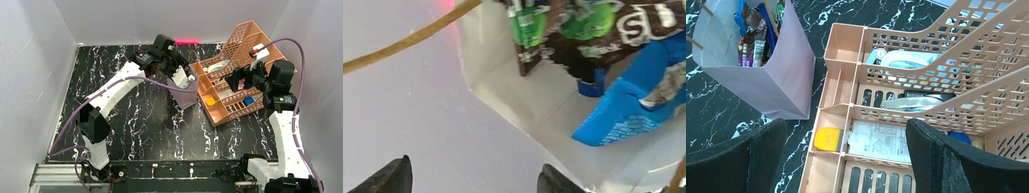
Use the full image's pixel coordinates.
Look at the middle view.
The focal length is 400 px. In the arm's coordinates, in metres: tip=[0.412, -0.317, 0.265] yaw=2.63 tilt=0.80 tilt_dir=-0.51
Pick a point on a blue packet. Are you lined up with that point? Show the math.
Blue packet: at (672, 74)
Where the gripper would land if lowered straight down: (586, 81)
Gap right in the picture: about 0.029 m
Gap up in the picture: about 0.018 m
Picture right, in the arm's axes = (cos(yaw), sin(yaw)) = (cos(2.63), sin(2.63)) = (-0.872, 0.490)
Picture up, in the arm's axes = (-sin(yaw), cos(yaw)) = (-0.490, -0.872)
Move = gap right * picture right + gap up * picture up = 0.029 * (-0.872, 0.490) + 0.018 * (-0.490, -0.872) = (-0.034, -0.001) m
Target = tip + move = (0.412, -0.317) + (-0.034, -0.001) = (0.378, -0.318) m
Length of the move = sqrt((-0.034)^2 + (-0.001)^2) = 0.034 m
Lined up (within 0.02 m)? 0.034 >= 0.02, so no
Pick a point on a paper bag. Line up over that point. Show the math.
Paper bag: at (515, 95)
Where the gripper would land if lowered straight down: (586, 81)
Gap right in the picture: about -0.029 m
Gap up in the picture: about -0.020 m
Picture right, in the arm's axes = (cos(yaw), sin(yaw)) = (cos(2.63), sin(2.63)) = (-0.872, 0.490)
Picture up, in the arm's axes = (-sin(yaw), cos(yaw)) = (-0.490, -0.872)
Move = gap right * picture right + gap up * picture up = -0.029 * (-0.872, 0.490) + (-0.020) * (-0.490, -0.872) = (0.035, 0.003) m
Target = tip + move = (0.412, -0.317) + (0.035, 0.003) = (0.447, -0.314) m
Length of the move = sqrt(0.035^2 + 0.003^2) = 0.035 m
Lined up already (within 0.02 m)? 0.035 >= 0.02, so no
